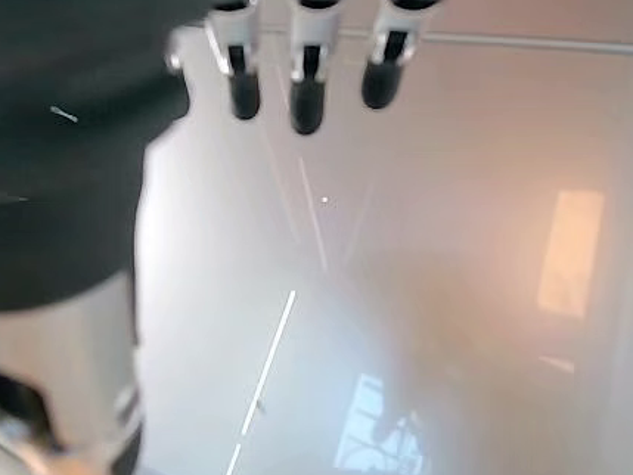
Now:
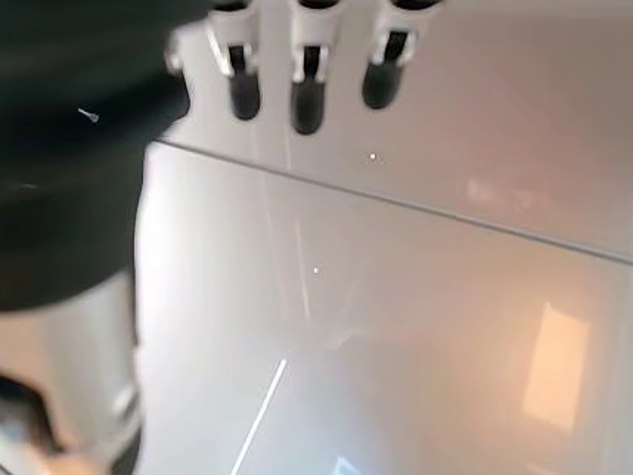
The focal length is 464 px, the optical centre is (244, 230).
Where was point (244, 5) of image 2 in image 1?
on the gripper
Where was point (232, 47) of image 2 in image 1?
on the gripper
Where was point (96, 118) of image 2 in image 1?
on the gripper
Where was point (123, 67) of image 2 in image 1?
on the gripper
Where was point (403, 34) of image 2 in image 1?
on the gripper
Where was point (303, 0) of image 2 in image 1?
on the gripper
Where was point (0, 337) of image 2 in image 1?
on the gripper
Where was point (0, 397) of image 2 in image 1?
on the gripper
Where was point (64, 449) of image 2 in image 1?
on the gripper
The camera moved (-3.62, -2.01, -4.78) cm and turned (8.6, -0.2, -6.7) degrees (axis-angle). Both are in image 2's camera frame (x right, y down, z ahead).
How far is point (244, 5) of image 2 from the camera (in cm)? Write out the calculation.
In image 1: it moves with the camera, so can't triangulate
Estimated depth ≈ 14.5 cm
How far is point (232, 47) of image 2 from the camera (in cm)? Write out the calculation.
In image 1: it moves with the camera, so can't triangulate
Estimated depth ≈ 16.1 cm
